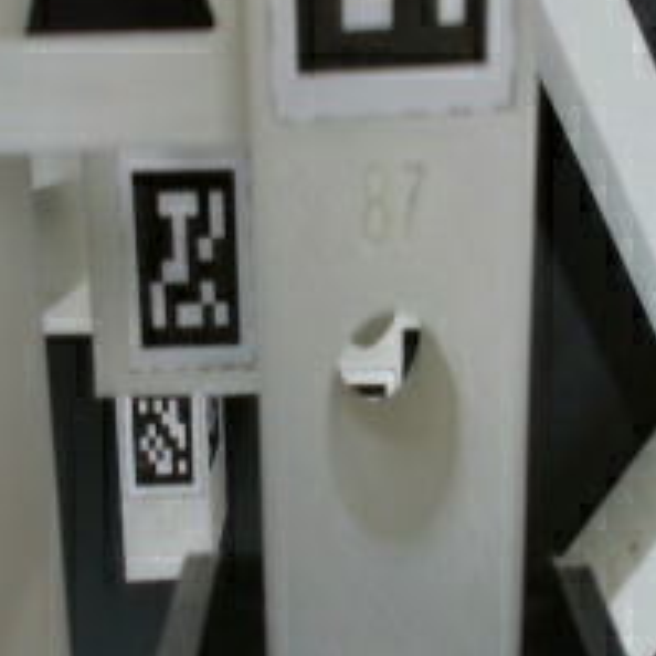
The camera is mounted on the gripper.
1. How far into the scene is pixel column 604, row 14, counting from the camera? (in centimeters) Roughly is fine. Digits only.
16
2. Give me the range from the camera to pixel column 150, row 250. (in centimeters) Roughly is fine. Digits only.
12
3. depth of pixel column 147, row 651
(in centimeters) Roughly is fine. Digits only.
23
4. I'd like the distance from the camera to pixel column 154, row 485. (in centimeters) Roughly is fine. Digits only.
21
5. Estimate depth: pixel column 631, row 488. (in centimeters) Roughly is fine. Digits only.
21
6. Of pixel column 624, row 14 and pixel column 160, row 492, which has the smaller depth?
pixel column 624, row 14
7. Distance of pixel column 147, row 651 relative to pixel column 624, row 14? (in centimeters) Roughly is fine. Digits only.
23
